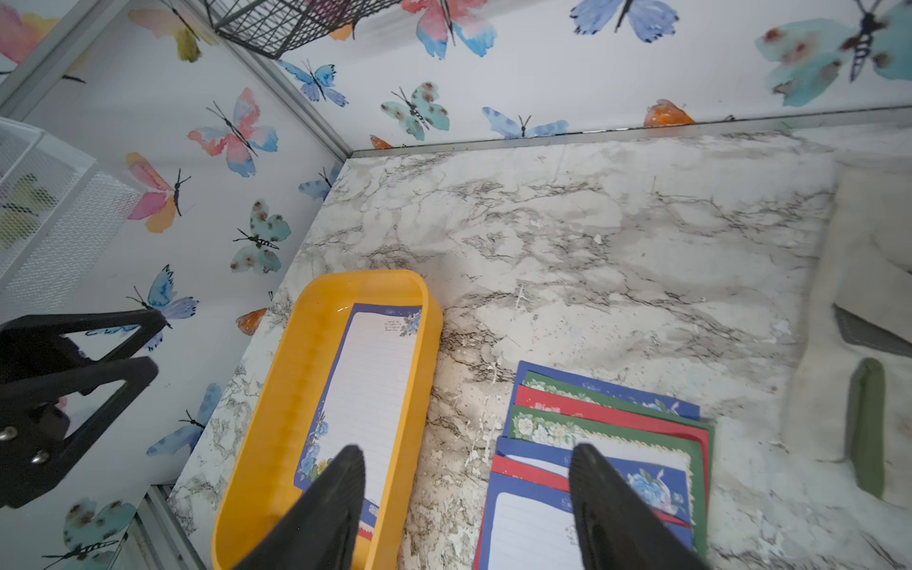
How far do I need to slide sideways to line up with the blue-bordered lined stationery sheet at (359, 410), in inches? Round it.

left 5 in

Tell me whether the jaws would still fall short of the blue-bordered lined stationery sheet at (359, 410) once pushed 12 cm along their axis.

yes

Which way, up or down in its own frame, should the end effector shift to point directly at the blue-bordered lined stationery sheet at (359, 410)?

down

